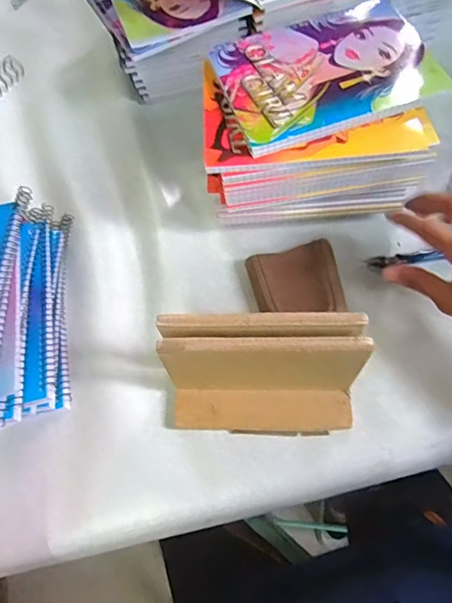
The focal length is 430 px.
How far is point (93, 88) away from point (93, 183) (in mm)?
171

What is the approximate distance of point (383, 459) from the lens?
390mm

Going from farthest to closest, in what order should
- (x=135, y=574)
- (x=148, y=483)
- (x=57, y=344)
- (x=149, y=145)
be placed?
1. (x=135, y=574)
2. (x=149, y=145)
3. (x=57, y=344)
4. (x=148, y=483)

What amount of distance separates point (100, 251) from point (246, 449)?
267 millimetres

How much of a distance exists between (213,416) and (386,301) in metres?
0.211

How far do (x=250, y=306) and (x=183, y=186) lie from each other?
17.8 cm

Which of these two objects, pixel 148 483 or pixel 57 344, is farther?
pixel 57 344

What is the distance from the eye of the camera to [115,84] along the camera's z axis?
1.961 feet

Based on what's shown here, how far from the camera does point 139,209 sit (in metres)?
0.507

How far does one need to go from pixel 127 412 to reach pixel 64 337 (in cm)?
10.4

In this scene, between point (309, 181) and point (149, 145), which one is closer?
point (309, 181)

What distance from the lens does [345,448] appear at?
0.391 m

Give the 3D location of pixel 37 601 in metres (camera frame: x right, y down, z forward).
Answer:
(-0.463, 0.735, 1.083)

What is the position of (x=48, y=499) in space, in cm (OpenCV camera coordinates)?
(-15.5, 17.2, 38.2)

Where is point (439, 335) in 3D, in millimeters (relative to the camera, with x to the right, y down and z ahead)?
(207, 33, 432)

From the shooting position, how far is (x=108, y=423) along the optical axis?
0.409 metres

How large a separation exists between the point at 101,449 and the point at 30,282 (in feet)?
0.554

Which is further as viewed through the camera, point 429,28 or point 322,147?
point 429,28

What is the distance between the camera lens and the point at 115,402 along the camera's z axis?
0.415 meters

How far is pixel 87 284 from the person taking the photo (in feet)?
1.558

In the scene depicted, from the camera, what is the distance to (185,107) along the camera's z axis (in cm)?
58.0

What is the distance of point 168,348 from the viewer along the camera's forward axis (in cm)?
32.2

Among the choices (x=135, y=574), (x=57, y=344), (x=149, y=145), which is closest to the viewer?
(x=57, y=344)
